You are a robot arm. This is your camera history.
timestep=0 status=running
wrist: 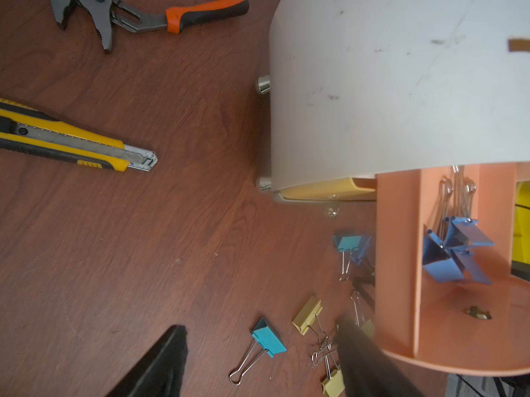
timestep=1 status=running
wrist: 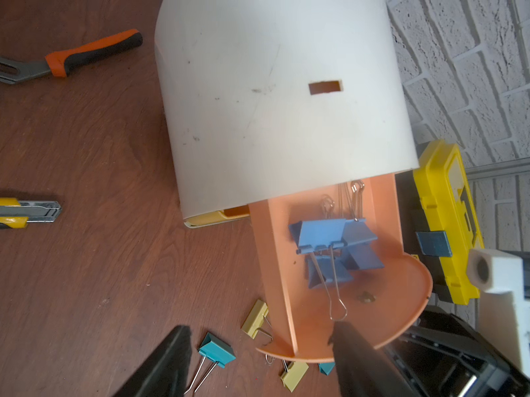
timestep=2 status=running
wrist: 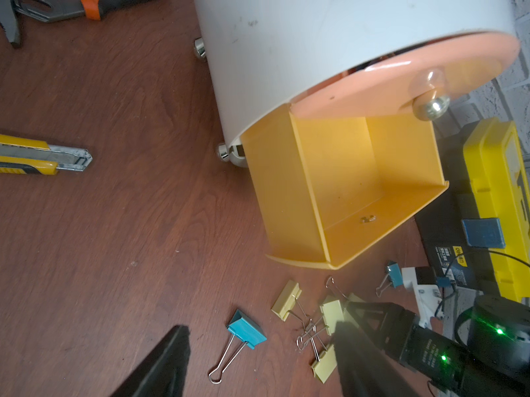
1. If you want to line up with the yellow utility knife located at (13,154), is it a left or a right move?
Left.
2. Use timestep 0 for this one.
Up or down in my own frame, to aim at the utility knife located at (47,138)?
Up.
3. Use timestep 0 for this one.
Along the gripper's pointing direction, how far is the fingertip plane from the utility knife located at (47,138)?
13.1 cm.
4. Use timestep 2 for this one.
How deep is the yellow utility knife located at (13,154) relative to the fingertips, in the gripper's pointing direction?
12.1 cm.
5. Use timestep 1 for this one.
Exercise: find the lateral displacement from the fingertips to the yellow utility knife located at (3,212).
24.4 cm to the left.
